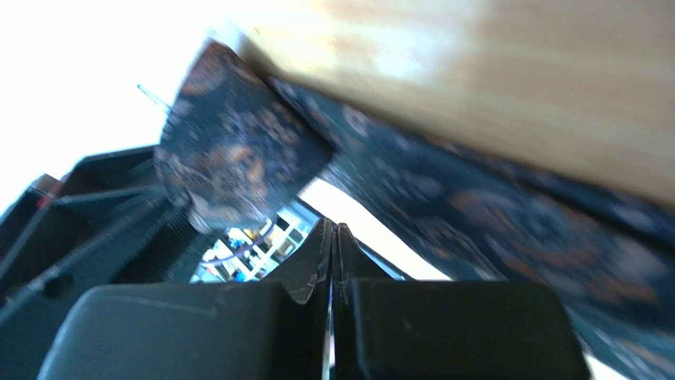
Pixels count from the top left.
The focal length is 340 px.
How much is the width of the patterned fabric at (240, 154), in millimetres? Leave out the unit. 44
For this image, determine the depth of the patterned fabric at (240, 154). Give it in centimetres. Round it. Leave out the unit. 10
